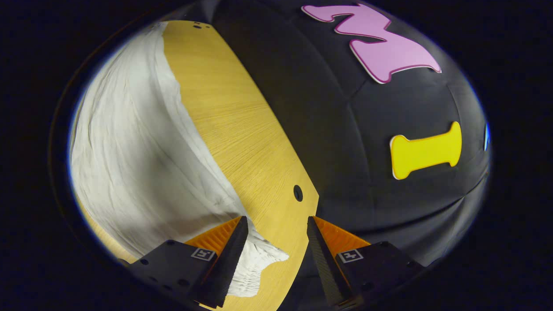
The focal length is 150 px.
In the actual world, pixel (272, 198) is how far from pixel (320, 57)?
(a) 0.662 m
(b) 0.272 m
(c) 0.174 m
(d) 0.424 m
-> d
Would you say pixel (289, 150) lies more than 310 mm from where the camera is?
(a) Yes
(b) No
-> a
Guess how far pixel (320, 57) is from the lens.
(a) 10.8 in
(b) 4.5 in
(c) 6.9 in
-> a
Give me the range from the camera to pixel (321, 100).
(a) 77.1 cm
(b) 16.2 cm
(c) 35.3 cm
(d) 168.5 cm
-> c
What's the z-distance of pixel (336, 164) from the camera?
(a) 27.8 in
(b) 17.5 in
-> b
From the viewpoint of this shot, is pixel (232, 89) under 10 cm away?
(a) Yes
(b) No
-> b
